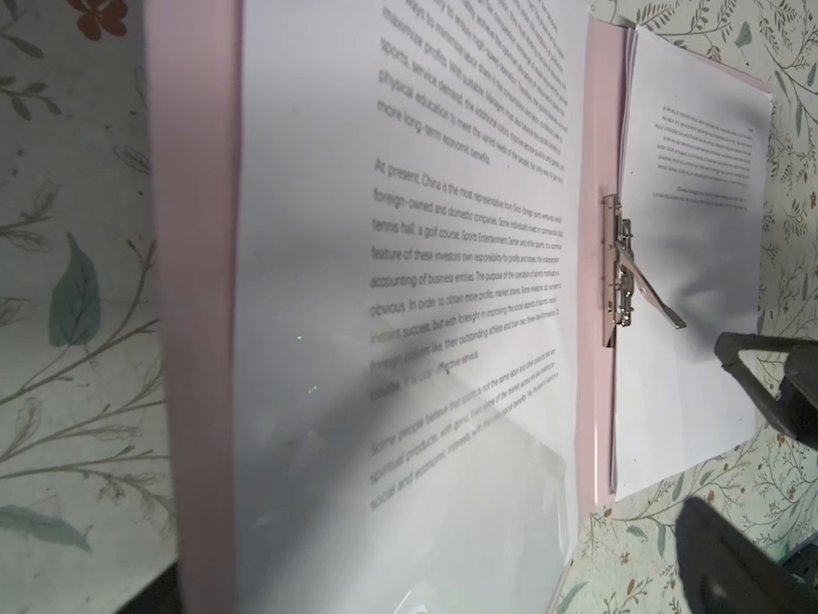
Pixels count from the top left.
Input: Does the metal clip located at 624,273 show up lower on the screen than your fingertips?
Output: no
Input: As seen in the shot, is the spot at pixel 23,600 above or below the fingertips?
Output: below
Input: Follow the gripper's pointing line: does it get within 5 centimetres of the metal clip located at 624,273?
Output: no
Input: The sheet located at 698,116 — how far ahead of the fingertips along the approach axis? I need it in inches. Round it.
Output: 11 inches
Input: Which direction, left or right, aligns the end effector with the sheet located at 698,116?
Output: right
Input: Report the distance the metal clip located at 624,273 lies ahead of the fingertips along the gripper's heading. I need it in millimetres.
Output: 197 millimetres
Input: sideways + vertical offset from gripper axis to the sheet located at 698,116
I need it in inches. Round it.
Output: right 7 inches and up 2 inches
